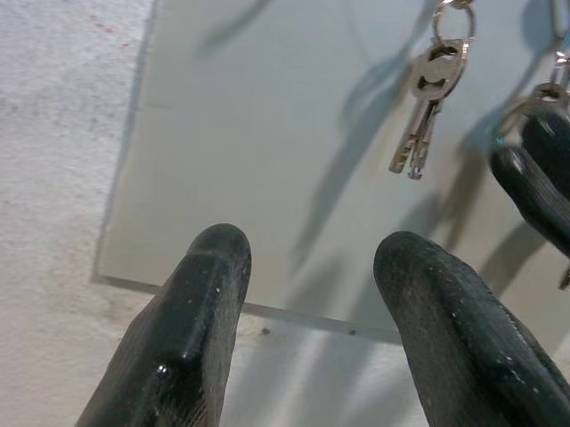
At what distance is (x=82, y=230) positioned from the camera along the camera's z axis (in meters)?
0.17

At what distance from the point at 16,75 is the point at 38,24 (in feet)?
0.07

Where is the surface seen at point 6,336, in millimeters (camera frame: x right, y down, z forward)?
(-143, 60, 182)

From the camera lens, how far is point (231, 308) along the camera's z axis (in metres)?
0.08

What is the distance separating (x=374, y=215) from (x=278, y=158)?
0.06 metres

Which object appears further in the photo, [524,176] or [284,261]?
[284,261]

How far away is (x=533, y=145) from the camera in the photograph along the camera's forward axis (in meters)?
0.14

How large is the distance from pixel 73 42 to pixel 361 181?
0.14 metres

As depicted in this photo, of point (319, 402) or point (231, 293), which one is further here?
point (319, 402)

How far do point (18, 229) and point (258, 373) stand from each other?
148mm

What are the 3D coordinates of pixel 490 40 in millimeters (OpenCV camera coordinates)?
(91, -80, 164)

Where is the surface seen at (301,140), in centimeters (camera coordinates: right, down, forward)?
(0.5, -3.5, 16.6)

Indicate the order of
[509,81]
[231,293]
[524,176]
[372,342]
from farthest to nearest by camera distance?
[372,342], [509,81], [524,176], [231,293]

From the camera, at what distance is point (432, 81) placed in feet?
0.51

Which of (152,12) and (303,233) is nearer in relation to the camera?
(152,12)

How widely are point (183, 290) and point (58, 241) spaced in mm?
134

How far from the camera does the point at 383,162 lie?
177 mm

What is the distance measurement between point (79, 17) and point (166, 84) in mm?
39

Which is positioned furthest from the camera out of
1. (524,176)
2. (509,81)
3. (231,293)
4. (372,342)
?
(372,342)

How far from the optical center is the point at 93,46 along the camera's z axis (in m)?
0.14

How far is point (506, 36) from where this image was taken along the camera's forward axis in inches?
6.47

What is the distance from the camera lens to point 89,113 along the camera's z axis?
150mm

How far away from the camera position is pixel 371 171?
17.8 centimetres
